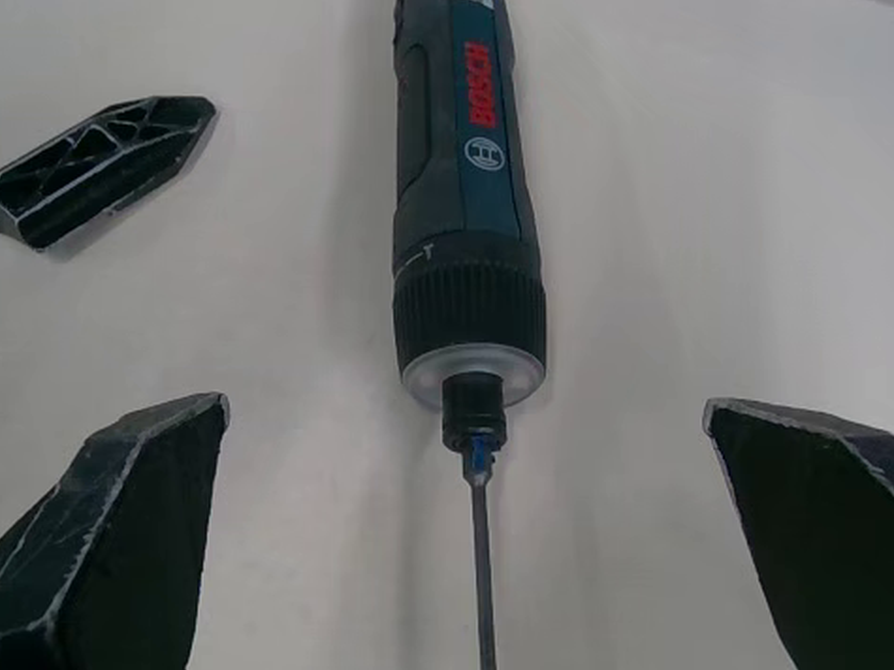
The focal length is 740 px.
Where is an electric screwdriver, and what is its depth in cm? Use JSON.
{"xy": [469, 189], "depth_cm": 17.4}
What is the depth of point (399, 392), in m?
0.176
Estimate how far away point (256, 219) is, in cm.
19.3
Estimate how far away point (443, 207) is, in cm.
17.1
